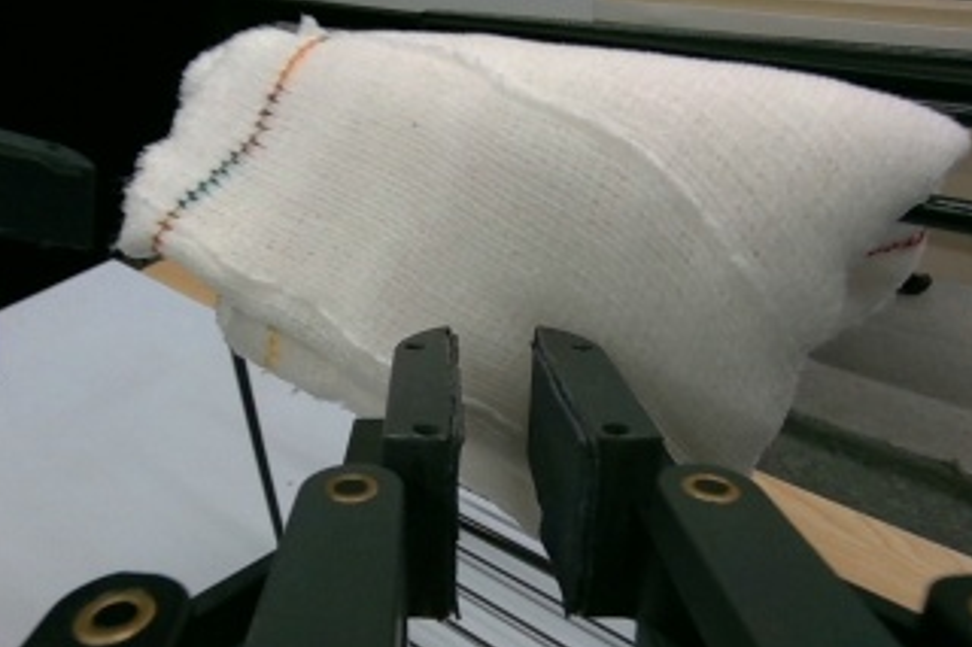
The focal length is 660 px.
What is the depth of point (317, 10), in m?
1.26
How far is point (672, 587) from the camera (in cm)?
7.1
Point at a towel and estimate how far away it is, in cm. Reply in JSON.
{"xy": [554, 205], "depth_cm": 10.8}
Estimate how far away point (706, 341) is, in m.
0.10
